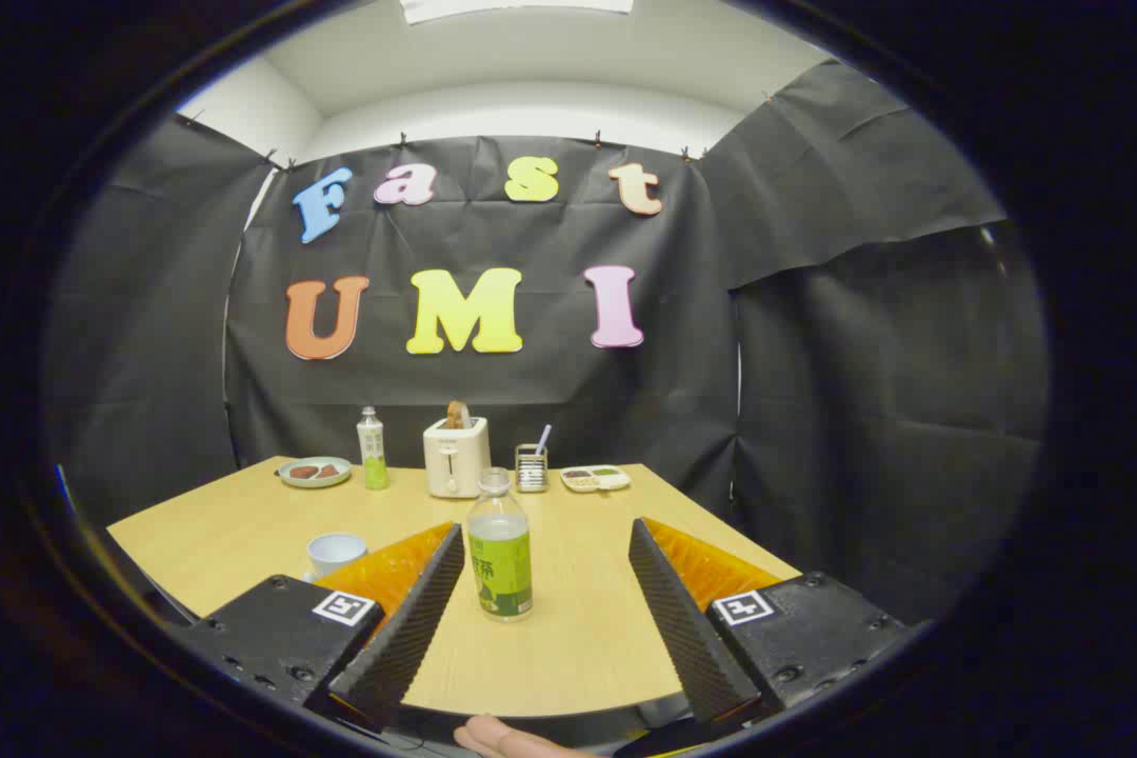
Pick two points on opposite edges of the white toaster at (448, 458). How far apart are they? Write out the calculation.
Physical size: about 14.0 cm
Edge pixels: (425, 460), (490, 456)
Size in pixels = sqrt((490 - 425)^2 + (460 - 456)^2) = 65 px
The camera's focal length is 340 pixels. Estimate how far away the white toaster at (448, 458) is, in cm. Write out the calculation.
Depth = focal length * physical size / size in pixels = 340 * 14.0 / 65 = 73.2 cm
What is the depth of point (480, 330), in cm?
101.3
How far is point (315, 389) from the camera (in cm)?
92.3
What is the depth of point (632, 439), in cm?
103.8
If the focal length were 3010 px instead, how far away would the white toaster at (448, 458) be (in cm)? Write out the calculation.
Depth = focal length * physical size / size in pixels = 3010 * 14.0 / 65 = 648.3 cm
